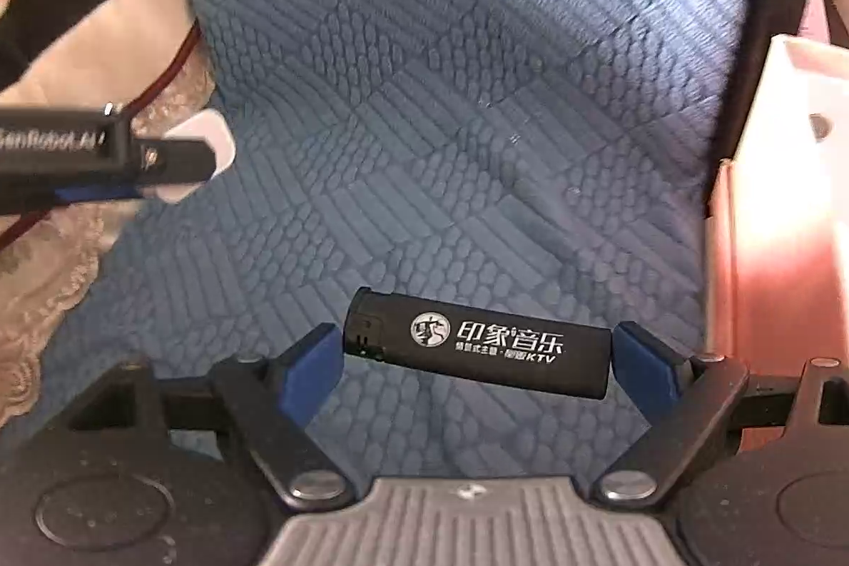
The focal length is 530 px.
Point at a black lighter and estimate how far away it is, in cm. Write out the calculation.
Pixel: (481, 342)
Edge pixels: (472, 380), (484, 310)
Span in pixels = √((484 − 472)² + (380 − 310)²) = 71 px
True span ≈ 1.8 cm
Distance from the camera = focal length × true span / span in pixels = 530 × 1.8 / 71 = 13.4 cm
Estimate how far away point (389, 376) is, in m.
0.239
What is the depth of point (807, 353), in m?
0.136
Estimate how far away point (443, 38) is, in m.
0.317
